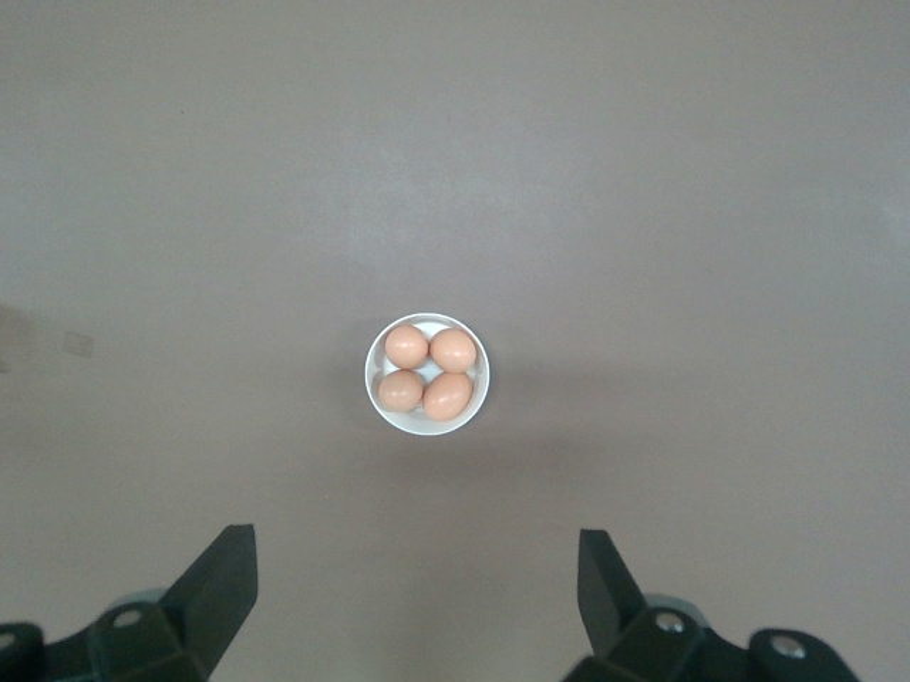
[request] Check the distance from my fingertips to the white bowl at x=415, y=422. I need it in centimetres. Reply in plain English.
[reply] The white bowl is located 37.4 cm from the end effector's fingertips.
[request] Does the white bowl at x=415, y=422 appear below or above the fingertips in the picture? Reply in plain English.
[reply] The white bowl at x=415, y=422 appears above the fingertips in the picture.
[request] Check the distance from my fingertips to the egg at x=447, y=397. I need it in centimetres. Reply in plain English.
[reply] The egg at x=447, y=397 is located 36.5 cm from the end effector's fingertips.
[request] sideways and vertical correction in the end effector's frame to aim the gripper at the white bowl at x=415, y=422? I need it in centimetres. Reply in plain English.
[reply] In the gripper frame, pointing the fingers straight at the white bowl at x=415, y=422 calls for a shift of 2.7 cm to the left and 6.1 cm down.
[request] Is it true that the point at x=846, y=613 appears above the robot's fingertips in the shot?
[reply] No.
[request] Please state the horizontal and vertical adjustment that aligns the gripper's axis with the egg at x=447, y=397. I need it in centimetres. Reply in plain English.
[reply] The in-plane displacement from the gripper axis to the egg at x=447, y=397 amounts to 0.3 cm to the right and 3.4 cm down.
